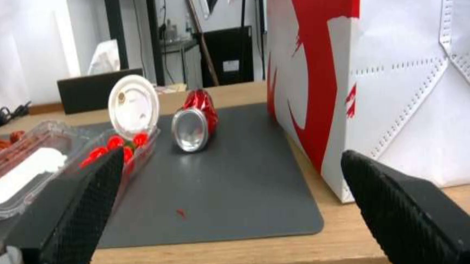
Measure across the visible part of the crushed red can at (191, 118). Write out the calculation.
Physical size ≈ 6.6 cm
Edge pixels: (179, 110), (213, 133)
Size in the image = √((213 − 179)² + (133 − 110)²) = 41 px
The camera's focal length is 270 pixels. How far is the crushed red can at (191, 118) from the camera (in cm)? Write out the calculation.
Depth = focal length × physical size / size in the image = 270 × 6.6 / 41 = 43.5 cm
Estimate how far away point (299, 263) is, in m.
0.21
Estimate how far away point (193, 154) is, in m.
0.41
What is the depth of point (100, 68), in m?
0.80
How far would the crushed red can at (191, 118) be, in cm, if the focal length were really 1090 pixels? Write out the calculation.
Depth = focal length × physical size / size in the image = 1090 × 6.6 / 41 = 175.5 cm
